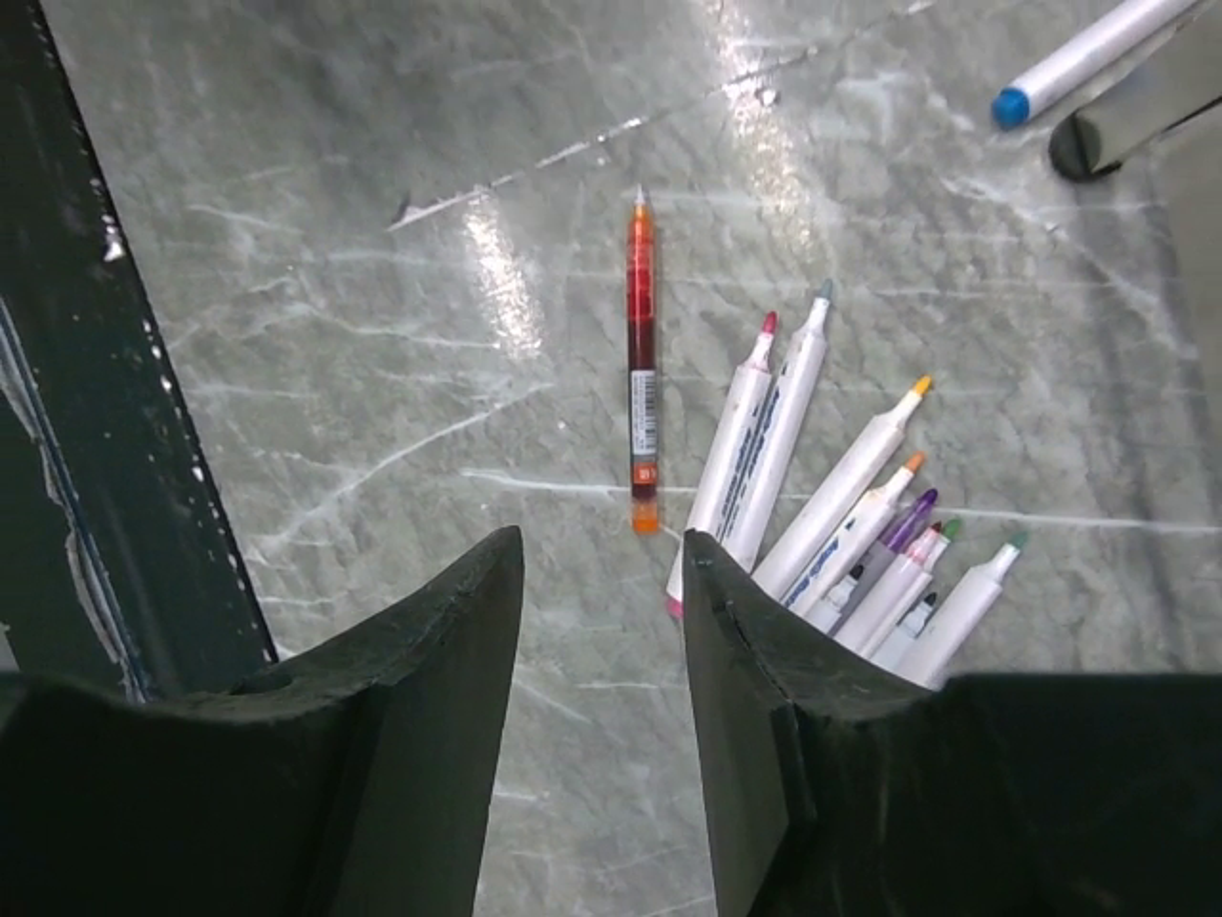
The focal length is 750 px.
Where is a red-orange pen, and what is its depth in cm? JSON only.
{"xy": [642, 371], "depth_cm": 26.5}
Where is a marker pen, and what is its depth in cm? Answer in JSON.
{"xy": [749, 386], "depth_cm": 26.0}
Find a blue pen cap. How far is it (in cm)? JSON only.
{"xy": [1012, 106], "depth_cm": 23.8}
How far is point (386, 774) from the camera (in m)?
0.068
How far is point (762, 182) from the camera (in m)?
0.261
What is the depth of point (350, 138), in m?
0.283
